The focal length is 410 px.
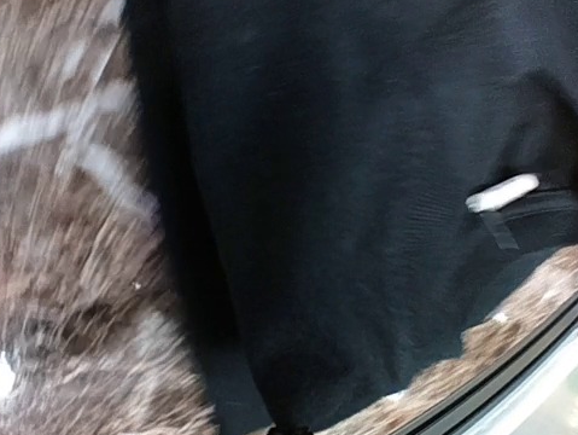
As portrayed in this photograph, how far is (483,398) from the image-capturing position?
269mm

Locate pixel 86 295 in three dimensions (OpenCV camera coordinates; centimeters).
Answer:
(-6.1, 2.3, 11.2)

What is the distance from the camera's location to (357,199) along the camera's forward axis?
143 mm

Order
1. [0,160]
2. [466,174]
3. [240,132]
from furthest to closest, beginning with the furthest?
[466,174]
[240,132]
[0,160]

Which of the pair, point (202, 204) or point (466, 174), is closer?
point (202, 204)

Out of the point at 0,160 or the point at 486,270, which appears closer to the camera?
the point at 0,160

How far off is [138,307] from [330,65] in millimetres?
97

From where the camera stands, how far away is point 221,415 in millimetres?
148

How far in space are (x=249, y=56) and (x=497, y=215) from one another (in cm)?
14.0

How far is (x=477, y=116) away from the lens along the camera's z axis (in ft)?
0.532

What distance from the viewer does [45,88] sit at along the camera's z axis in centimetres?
9.4

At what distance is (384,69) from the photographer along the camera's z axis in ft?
0.445

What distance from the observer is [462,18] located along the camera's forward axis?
148 millimetres

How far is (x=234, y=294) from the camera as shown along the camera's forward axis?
0.131 m

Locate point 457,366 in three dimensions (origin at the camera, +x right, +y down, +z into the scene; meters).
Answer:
(0.105, 0.092, 0.232)

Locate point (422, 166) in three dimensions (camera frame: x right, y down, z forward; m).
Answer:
(0.052, -0.020, 0.154)

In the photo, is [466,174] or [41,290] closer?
[41,290]

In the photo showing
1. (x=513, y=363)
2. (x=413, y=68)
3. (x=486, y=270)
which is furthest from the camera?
(x=513, y=363)

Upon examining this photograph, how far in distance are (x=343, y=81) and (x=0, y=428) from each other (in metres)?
0.165

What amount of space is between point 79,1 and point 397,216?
0.130 meters

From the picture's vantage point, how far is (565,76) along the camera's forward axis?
189 mm

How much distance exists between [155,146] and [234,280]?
48mm

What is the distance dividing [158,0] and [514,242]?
193mm
